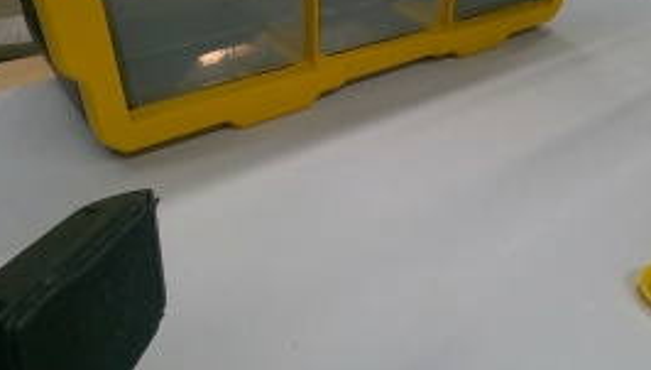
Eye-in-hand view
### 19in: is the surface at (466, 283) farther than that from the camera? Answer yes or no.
No

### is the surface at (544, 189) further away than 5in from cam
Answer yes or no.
Yes

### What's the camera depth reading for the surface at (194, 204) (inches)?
10.3in

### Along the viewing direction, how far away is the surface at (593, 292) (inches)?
8.7in

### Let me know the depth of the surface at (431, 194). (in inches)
10.7in

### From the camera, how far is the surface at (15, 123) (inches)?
12.4in

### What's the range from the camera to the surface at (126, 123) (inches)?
10.7in

